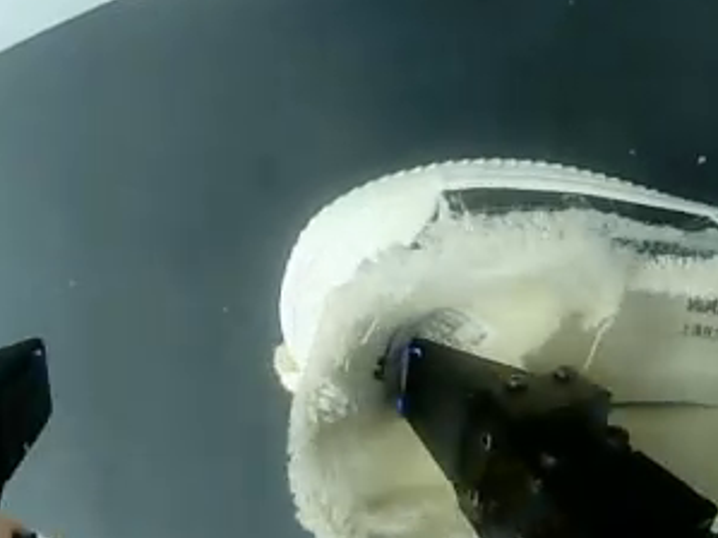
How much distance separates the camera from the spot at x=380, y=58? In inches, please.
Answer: The depth is 8.1 in.
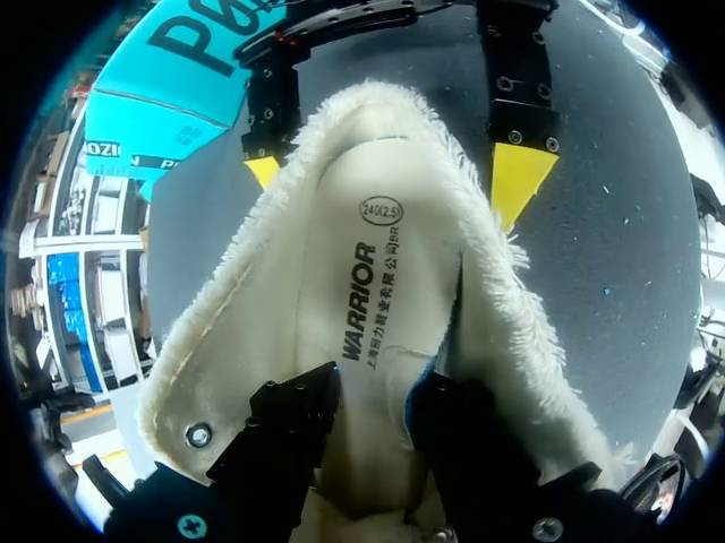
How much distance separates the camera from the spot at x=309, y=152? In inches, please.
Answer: The depth is 2.8 in.
